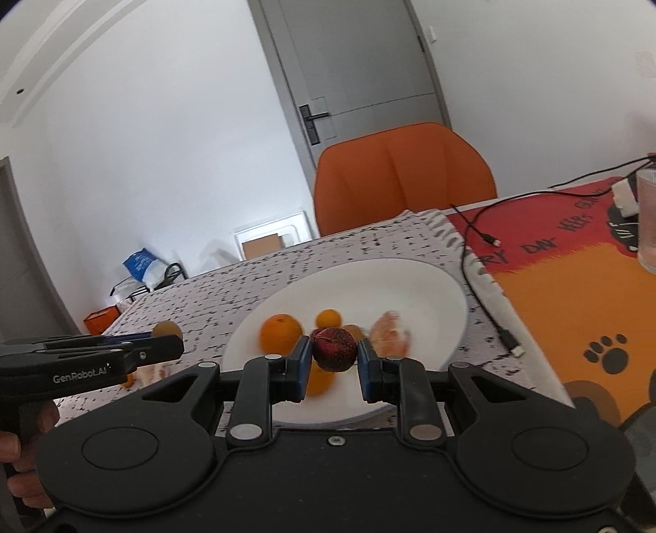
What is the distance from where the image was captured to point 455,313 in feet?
0.696

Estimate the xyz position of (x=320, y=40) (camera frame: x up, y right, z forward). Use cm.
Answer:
(126.4, -9.1, 133.3)

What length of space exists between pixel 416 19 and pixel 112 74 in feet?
6.457

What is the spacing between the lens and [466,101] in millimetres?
1201

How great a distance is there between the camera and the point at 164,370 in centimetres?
29.6

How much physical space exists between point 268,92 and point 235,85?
212mm

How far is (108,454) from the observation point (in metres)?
0.039

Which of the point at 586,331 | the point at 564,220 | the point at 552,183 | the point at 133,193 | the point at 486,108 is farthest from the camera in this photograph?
the point at 133,193

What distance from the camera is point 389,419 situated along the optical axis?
0.608 ft

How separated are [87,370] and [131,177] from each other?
2.092 m

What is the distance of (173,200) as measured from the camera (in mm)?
1732

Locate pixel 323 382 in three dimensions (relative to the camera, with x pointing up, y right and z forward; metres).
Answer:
(-0.080, -0.010, 0.209)

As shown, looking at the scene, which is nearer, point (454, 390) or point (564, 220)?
point (454, 390)

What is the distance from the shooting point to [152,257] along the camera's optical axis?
1826mm

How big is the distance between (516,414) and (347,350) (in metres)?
0.081

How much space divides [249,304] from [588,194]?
59.4cm

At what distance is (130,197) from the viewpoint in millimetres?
1708

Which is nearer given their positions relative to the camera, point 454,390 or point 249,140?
point 454,390

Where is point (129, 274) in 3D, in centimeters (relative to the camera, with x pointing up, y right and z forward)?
(-2.5, -158.2, 194.4)

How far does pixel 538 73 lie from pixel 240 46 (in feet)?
4.982

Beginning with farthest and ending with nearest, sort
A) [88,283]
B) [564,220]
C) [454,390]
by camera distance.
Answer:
[88,283] > [564,220] > [454,390]

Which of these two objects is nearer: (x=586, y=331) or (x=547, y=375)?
(x=547, y=375)

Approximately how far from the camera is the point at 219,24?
4.139 feet
